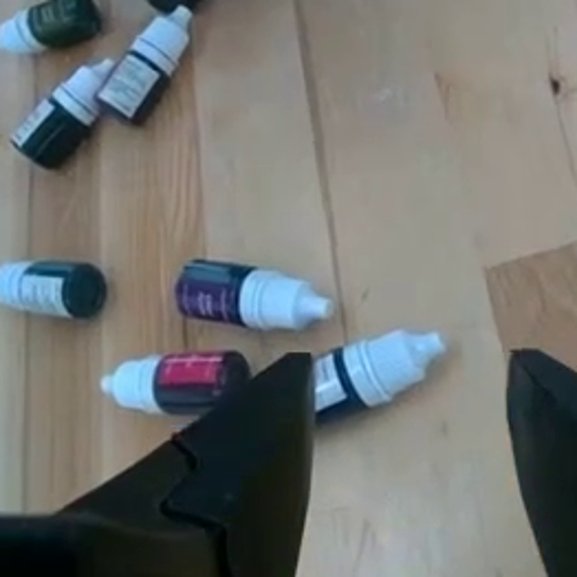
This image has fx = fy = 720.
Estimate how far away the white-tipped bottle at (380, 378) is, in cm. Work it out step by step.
Real size ≈ 1.7 cm
Edge pixels: (367, 340), (388, 401)
Size in pixels = √((388 − 367)² + (401 − 340)²) = 65 px
Depth = focal length × real size ÷ size in pixels = 720 × 1.7 ÷ 65 = 18.8 cm
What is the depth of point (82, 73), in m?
0.270
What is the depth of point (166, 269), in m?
0.243
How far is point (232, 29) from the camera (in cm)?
27.0
